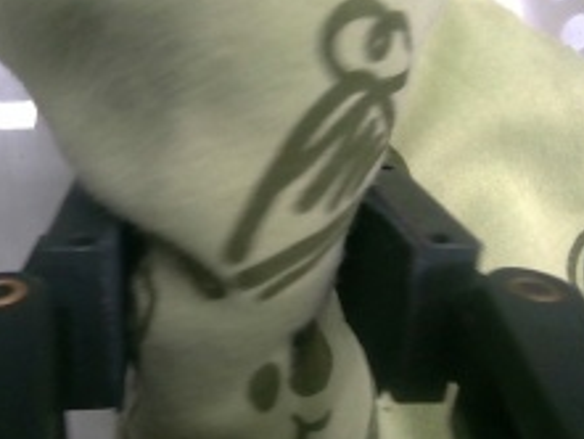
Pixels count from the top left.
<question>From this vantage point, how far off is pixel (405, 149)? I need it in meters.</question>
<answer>Roughly 0.143m</answer>
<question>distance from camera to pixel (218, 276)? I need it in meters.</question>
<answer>Roughly 0.068m</answer>
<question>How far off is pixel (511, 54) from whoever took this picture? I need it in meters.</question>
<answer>Roughly 0.152m</answer>
